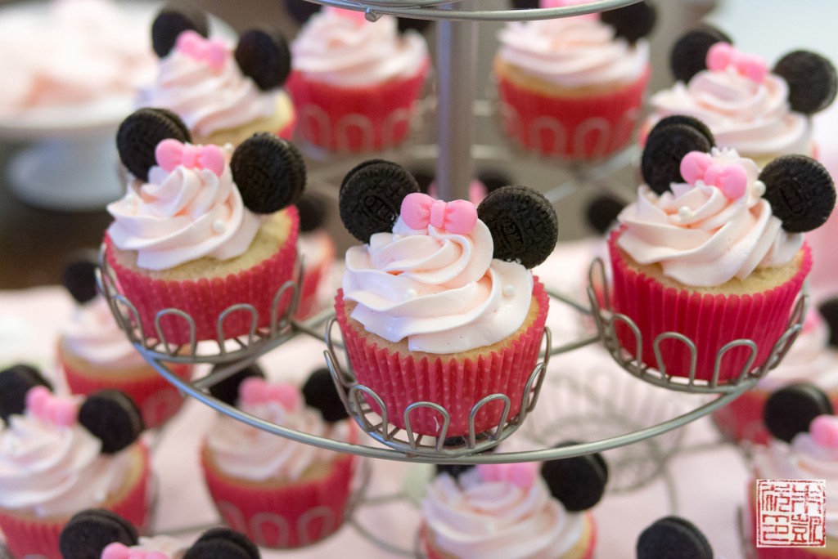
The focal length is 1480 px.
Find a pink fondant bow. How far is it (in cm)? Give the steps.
Position in the image: (439, 213)
Opposite edges: (402, 207), (476, 220)
Size in pixels = √((476 − 402)² + (220 − 207)²) = 75 px
Physical size ≈ 2.4 cm
Depth = focal length × physical size / size in pixels = 1480 × 2.4 / 75 = 47.4 cm
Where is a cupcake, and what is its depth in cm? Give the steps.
Position in the image: (441, 298)
Opposite edges: (400, 167), (466, 433)
Size in pixels = √((466 − 400)² + (433 − 167)²) = 274 px
Physical size ≈ 8.8 cm
Depth = focal length × physical size / size in pixels = 1480 × 8.8 / 274 = 47.5 cm
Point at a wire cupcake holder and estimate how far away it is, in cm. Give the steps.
Position in the image: (688, 379)
Opposite edges: (597, 327), (778, 364)
Size in pixels = √((778 − 597)² + (364 − 327)²) = 185 px
Physical size ≈ 6.4 cm
Depth = focal length × physical size / size in pixels = 1480 × 6.4 / 185 = 51.2 cm
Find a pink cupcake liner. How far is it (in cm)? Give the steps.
Position in the image: (446, 377)
Opposite edges: (357, 380), (531, 373)
Size in pixels = √((531 − 357)² + (380 − 373)²) = 174 px
Physical size ≈ 5.7 cm
Depth = focal length × physical size / size in pixels = 1480 × 5.7 / 174 = 48.5 cm
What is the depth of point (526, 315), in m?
0.485
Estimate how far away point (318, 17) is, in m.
0.675
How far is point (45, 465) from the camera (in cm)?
56.5
